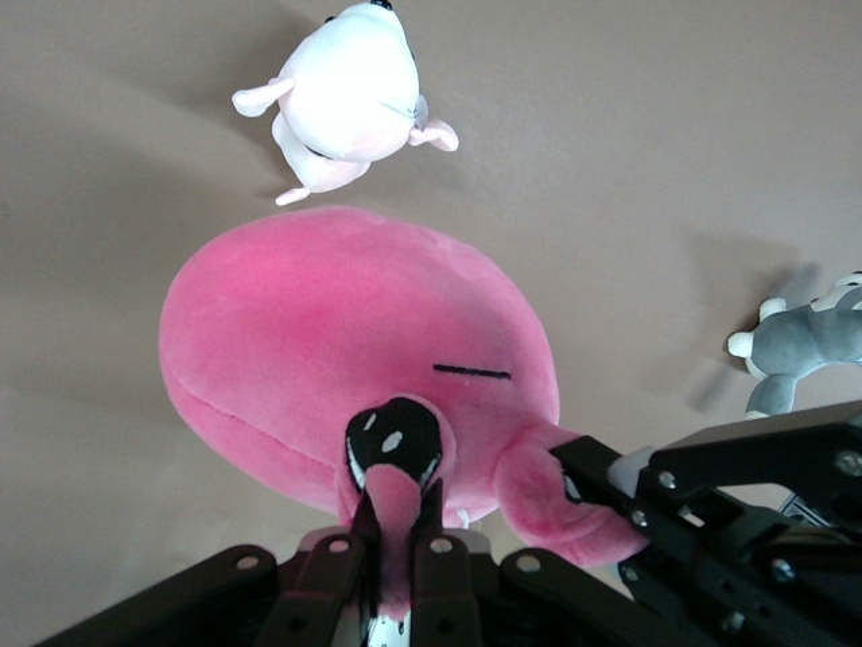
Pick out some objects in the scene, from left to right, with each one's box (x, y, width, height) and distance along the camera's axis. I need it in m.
- white plush toy: [233, 0, 226, 205]; 0.358 m
- gray plush toy: [727, 271, 135, 147]; 0.763 m

